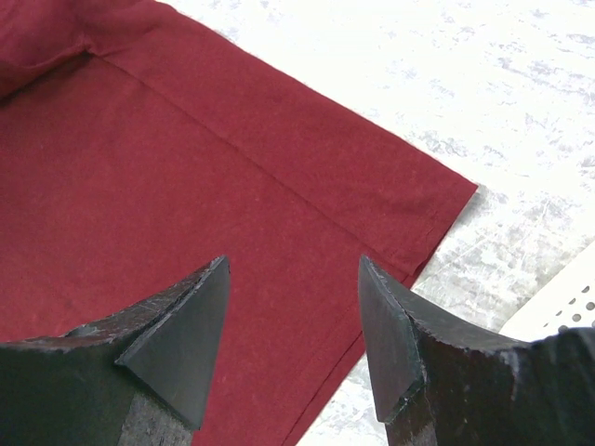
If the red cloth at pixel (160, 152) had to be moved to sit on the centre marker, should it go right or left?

right

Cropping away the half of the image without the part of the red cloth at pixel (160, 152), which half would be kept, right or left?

left

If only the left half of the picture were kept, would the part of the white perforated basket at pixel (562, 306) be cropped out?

yes

